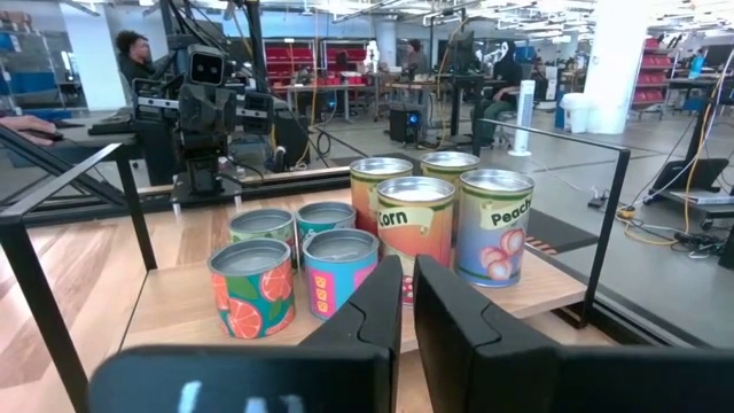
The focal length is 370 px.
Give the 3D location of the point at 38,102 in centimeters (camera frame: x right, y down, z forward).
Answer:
(-369.6, -113.2, 398.8)

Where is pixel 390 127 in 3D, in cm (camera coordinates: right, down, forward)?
(17.9, -110.6, 520.0)

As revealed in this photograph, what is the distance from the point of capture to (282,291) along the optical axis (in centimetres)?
29.3

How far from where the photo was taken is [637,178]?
3.77m

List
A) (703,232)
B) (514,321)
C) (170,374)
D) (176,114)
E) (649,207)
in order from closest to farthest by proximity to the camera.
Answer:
1. (170,374)
2. (514,321)
3. (176,114)
4. (703,232)
5. (649,207)

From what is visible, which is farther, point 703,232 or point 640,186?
point 640,186

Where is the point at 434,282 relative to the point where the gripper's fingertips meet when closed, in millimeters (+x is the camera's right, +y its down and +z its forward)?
(2, -1, -25)

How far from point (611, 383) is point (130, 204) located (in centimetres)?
42.5

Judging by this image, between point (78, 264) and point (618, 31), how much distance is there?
5.75 meters

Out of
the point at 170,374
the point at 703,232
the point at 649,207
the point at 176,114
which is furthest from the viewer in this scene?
the point at 649,207

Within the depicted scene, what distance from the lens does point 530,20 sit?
16.242 feet

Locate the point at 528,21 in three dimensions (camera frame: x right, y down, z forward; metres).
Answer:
(2.023, -2.500, 4.955)

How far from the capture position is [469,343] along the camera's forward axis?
0.198ft

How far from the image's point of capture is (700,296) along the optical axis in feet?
6.57

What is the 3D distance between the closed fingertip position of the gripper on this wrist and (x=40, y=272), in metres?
0.20

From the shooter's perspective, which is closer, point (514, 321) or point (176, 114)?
point (514, 321)

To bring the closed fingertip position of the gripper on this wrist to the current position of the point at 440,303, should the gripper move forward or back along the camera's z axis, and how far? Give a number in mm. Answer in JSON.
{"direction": "back", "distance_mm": 34}

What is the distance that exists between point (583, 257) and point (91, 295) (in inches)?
100.78

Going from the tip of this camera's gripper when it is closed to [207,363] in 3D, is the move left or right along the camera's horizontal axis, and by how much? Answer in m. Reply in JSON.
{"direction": "left", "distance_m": 0.026}

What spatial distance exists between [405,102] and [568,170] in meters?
2.21

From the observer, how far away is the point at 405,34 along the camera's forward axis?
5081 mm

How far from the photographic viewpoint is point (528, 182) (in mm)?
353

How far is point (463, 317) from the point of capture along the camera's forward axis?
0.07 metres

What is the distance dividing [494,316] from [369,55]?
17.246 feet

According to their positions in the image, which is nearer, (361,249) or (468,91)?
(361,249)

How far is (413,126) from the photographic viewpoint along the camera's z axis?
5046 millimetres

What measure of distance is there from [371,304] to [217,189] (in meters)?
0.73
